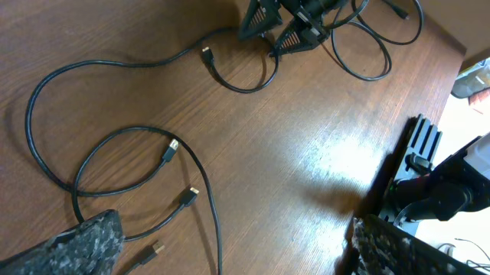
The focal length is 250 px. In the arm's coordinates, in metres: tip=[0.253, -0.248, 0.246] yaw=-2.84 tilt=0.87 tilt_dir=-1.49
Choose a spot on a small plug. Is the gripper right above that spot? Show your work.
Small plug: pixel (187, 198)
Where the gripper would land: (194, 234)
Gap right in the image ≈ -0.013 m
Gap up in the image ≈ 0.046 m
Image right, in the arm's axes = (cos(yaw), sin(yaw)) = (cos(-2.84), sin(-2.84)) = (-0.955, -0.297)
Image up, in the arm's axes = (-sin(yaw), cos(yaw)) = (0.297, -0.955)
Move = gap right * image right + gap up * image up = -0.013 * (-0.955, -0.297) + 0.046 * (0.297, -0.955) = (0.026, -0.040) m
New position = tip + move = (0.253, -0.248) + (0.026, -0.040) = (0.279, -0.288) m
Distance to move = sqrt(0.026^2 + (-0.040)^2) = 0.048 m
Lined up (within 0.02 m)? 0.048 >= 0.02, so no
